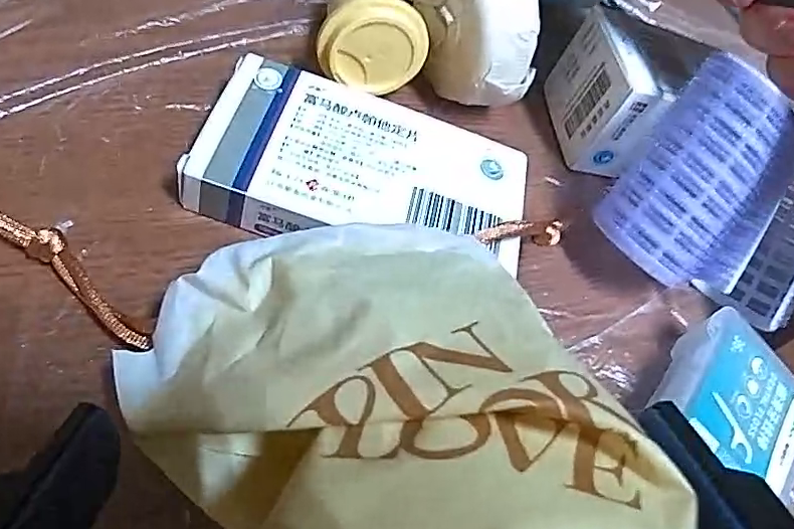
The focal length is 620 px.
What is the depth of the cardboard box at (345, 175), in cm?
17.5
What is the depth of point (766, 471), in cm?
14.6
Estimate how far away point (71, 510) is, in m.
0.09
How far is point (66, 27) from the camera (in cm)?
19.0
